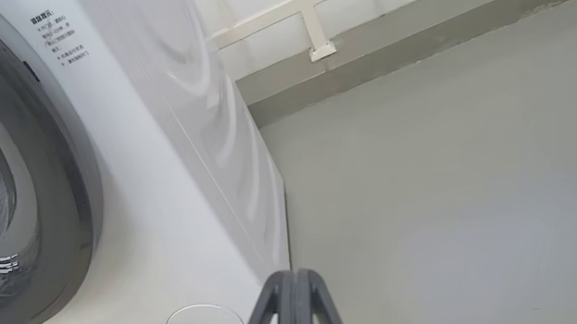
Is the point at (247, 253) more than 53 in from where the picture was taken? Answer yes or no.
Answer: no
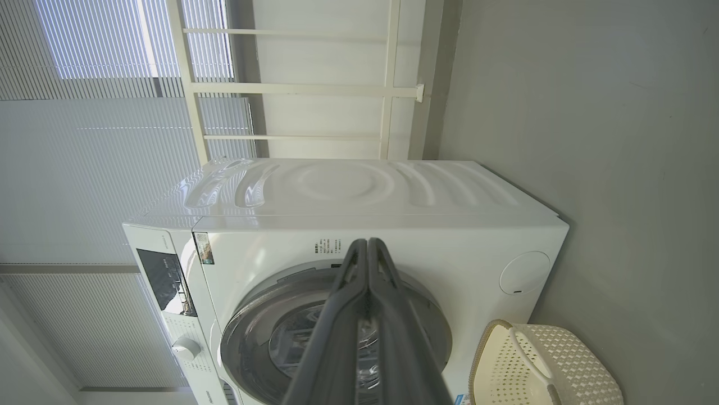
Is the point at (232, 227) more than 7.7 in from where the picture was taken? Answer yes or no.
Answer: yes
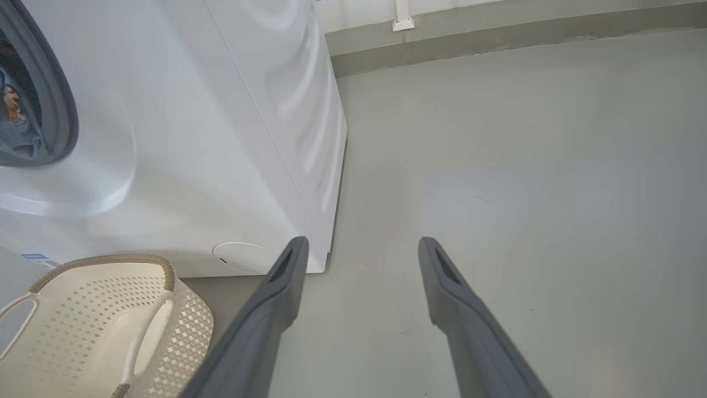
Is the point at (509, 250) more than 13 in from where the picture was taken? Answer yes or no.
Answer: yes
